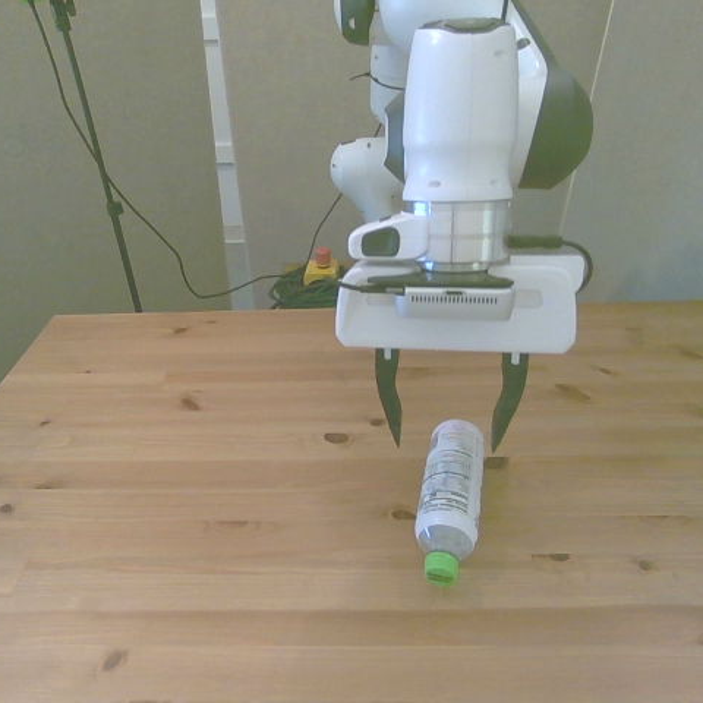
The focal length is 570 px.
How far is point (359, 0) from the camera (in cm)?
75.4
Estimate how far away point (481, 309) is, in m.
0.47
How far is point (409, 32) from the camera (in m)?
0.63
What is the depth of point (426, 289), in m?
0.48
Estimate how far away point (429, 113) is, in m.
0.42
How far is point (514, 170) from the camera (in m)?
0.50
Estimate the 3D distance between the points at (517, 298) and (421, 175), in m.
0.13
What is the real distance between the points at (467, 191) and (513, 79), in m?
0.08
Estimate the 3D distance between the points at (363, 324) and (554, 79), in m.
0.27
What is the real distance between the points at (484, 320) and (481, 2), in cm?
34.8
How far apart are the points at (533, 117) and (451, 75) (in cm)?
11.8
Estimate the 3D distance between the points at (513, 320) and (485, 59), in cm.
19.5
